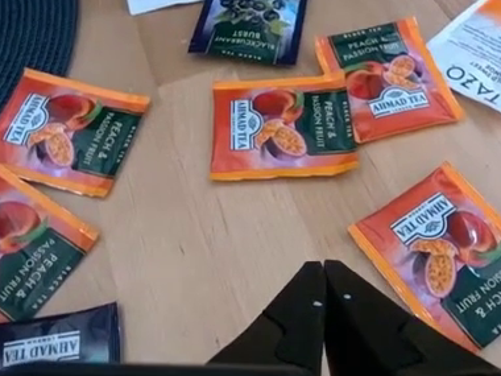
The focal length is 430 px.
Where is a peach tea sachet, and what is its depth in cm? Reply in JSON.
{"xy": [467, 273], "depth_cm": 19.1}
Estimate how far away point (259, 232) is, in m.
0.21
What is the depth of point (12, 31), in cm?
27.2
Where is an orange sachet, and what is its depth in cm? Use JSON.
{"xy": [402, 102], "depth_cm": 23.5}
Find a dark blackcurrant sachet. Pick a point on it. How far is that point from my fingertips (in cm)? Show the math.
Where the fingertips would meet: pixel (316, 282), depth ≈ 11.0 cm
Dark blackcurrant sachet: pixel (248, 29), depth ≈ 26.2 cm
Forward = object depth - fingertip depth = 26.2 - 11.0 = 15.2 cm
Right of the fingertips ≈ -2.7 cm
Down from the fingertips ≈ -12.8 cm
Straight-line distance = sqrt(forward^2 + right^2 + down^2) = sqrt(15.2^2 + (-2.7)^2 + (-12.8)^2) = 20.1 cm
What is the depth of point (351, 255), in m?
0.20
